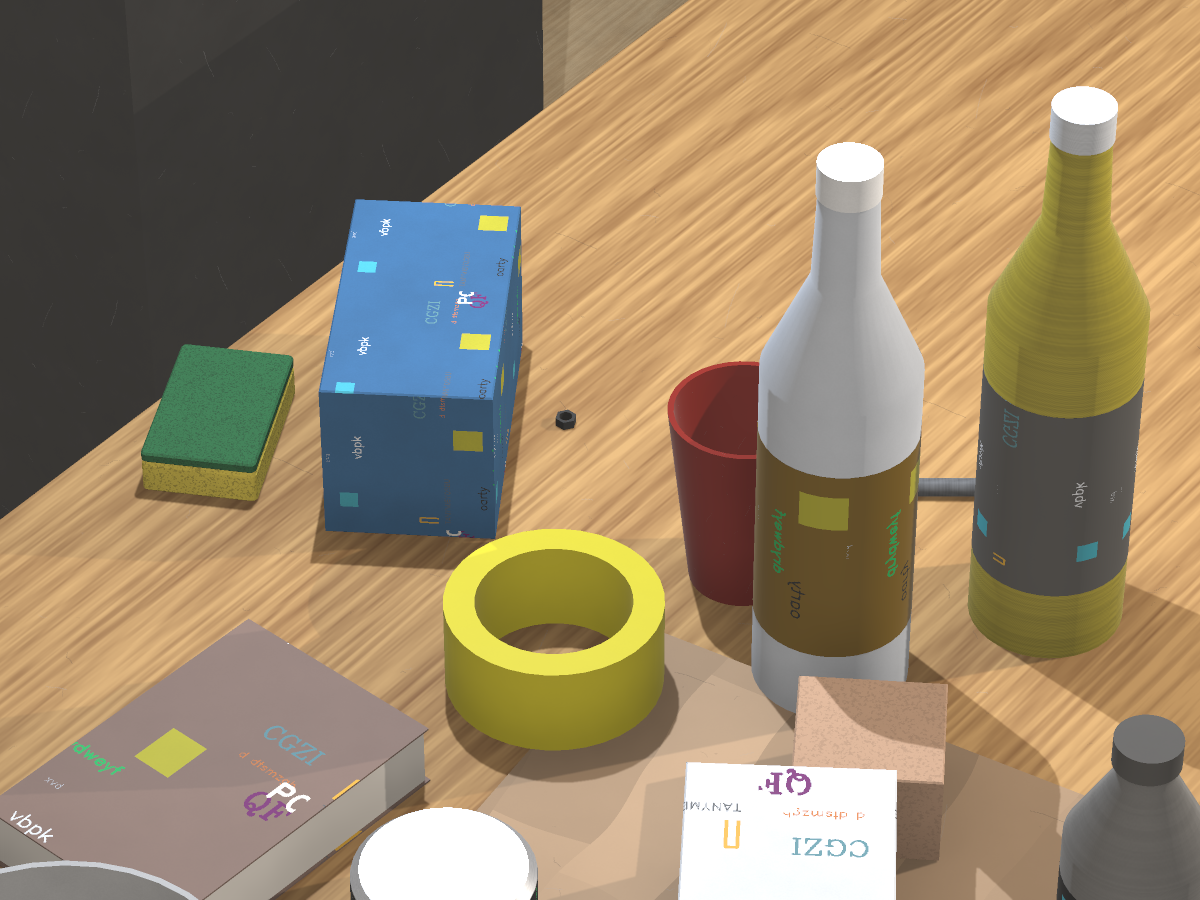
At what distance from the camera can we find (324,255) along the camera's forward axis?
11.590 feet

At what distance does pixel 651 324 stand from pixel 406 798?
38.1 centimetres

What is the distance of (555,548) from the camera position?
2.270 m

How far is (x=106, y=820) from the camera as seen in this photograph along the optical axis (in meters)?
2.146

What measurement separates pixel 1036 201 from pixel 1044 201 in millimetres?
421

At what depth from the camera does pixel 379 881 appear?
2.113 m

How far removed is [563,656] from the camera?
2.210 meters

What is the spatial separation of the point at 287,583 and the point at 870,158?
413mm

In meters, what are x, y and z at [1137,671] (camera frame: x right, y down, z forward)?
(0.260, 0.107, 2.274)

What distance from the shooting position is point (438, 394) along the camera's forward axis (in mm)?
2295

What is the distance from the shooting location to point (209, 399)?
94.35 inches

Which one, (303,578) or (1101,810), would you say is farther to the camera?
(303,578)

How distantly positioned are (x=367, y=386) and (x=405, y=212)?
143mm

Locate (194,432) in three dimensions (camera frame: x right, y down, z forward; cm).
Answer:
(-20.5, -0.9, 237.6)

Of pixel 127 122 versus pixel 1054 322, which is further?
pixel 127 122

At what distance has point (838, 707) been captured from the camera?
218.0cm
